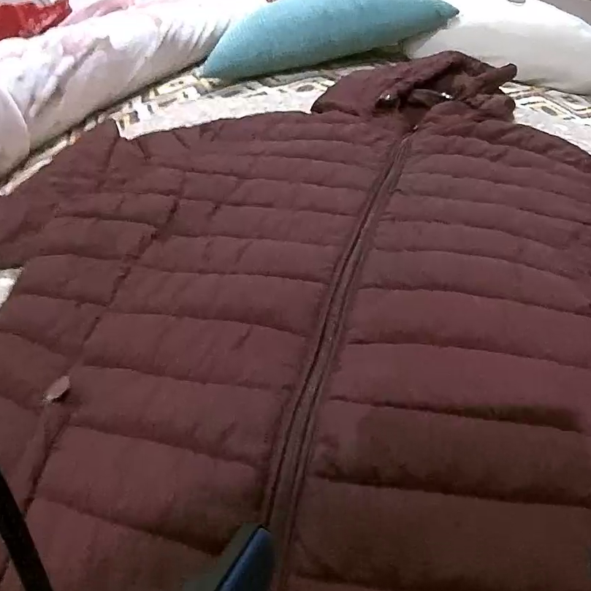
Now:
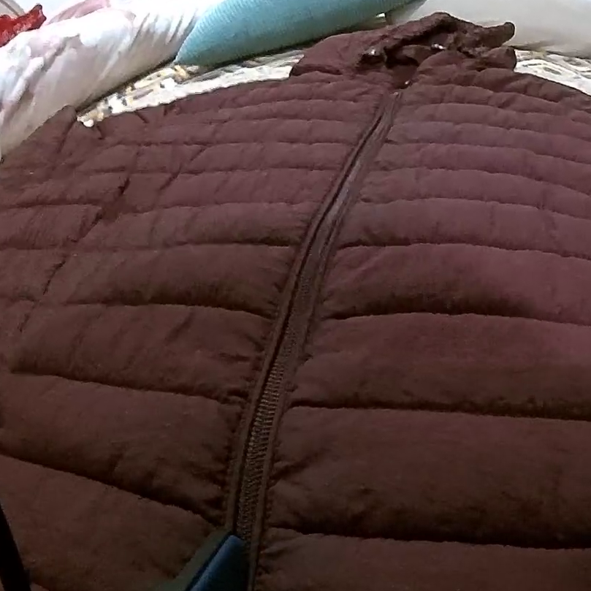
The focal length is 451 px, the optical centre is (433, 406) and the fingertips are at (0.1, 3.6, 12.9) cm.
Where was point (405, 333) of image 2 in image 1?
[408, 358]
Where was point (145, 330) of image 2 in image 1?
[211, 339]
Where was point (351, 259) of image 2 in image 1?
[369, 298]
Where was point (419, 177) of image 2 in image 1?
[421, 229]
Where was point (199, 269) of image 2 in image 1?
[253, 296]
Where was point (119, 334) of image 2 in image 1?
[190, 341]
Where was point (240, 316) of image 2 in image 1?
[287, 335]
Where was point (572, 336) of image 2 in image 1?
[524, 367]
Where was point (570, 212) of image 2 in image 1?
[537, 265]
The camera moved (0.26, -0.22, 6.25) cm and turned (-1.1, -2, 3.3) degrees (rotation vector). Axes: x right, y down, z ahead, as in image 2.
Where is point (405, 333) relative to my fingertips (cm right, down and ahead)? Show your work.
In image 1: (408, 358)
Lens distortion: small
Without the rotation = (408, 358) rotated by (1.1, 2, -3.3) degrees = (421, 350)
Shift in y = 350 - 333 = 17 px
Pixels from centre = 350 - 406 = -56 px
Depth = (focal length * move down - pixels from centre * move ahead) / shift = (451 * (-0.22) - (-56) * 6.25) / 17 = (-99.22 - (-350)) / 17 = 250.78 / 17 = 14.8 cm
Right of the camera = (x - centre x) * depth / focal length = (405 - 433) * 14.8 / 451 = -0.9 cm
Down from the camera = (y - centre y) * depth / focal length = (333 - 406) * 14.8 / 451 = -2.4 cm
From the fingertips = (right, down, depth) - fingertips = (-0.9, -2.4, 14.8) - (0.1, 3.6, 12.9) = (-1.0, -6.0, 1.9) cm
Between the fingers? no
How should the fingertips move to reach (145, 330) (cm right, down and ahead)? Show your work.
In image 1: (211, 339)
Lens distortion: too large to triangulate
Depth by eye: about 13.6 cm
Right of the camera: about -10.3 cm
Down from the camera: about -2.7 cm
From the fingertips = (right, down, depth) - fingertips = (-10.3, -2.7, 13.6) - (0.1, 3.6, 12.9) = (-10.4, -6.3, 0.7) cm
Between the fingers? no
